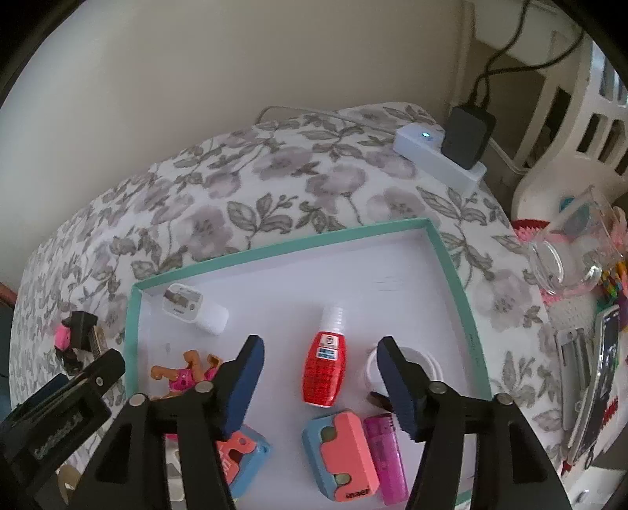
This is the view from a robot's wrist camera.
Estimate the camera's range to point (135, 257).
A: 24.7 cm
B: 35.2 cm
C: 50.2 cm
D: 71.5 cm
A

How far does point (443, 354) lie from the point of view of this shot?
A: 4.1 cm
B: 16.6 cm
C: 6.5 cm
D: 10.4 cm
B

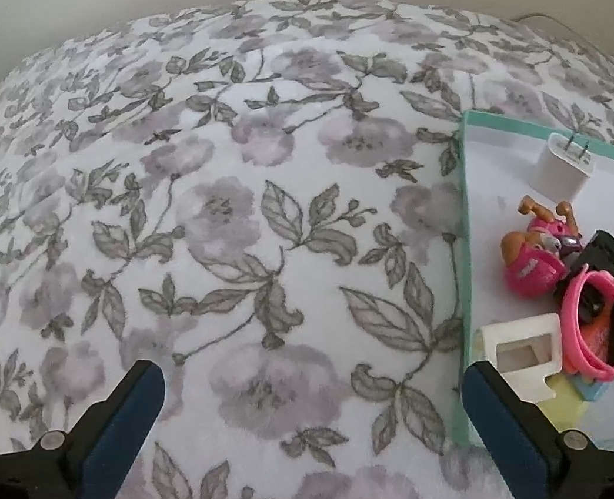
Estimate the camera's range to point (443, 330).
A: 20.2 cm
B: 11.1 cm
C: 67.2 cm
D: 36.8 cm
A

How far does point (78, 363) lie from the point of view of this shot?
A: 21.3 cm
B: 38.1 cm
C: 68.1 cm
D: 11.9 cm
A

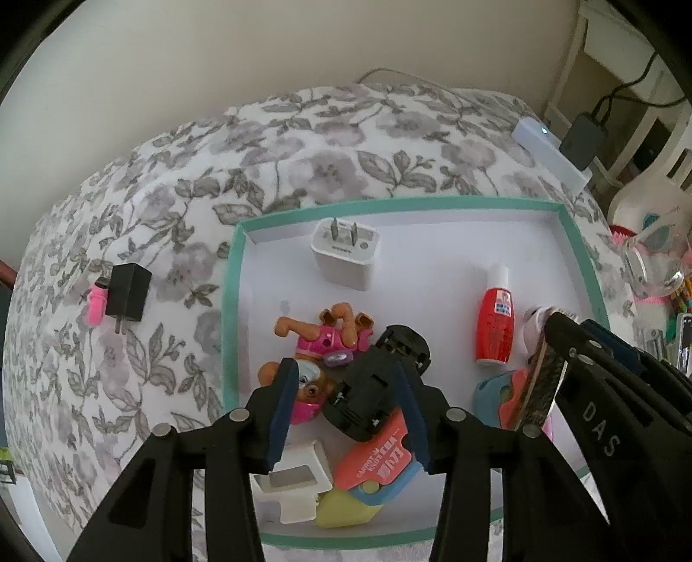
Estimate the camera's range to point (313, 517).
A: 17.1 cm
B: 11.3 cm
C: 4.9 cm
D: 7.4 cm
B

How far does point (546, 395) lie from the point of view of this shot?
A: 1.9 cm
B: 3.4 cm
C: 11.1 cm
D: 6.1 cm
C

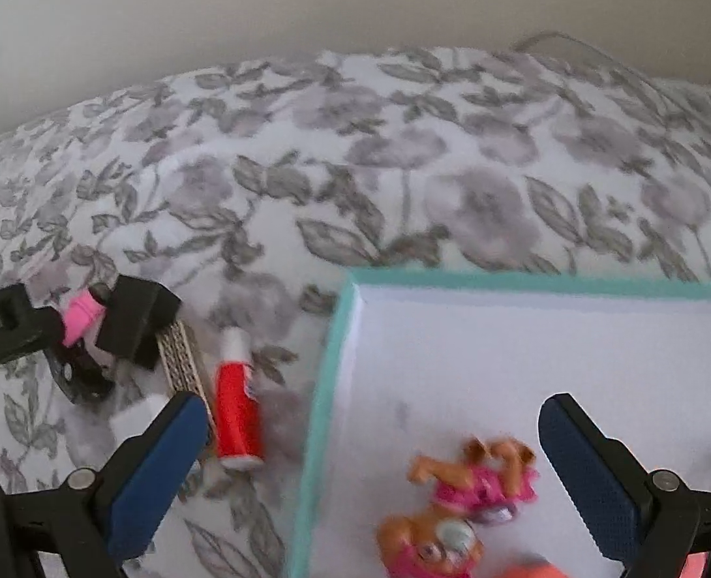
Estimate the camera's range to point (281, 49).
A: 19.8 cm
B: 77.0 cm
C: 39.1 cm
C

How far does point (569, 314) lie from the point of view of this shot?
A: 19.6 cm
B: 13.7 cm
A

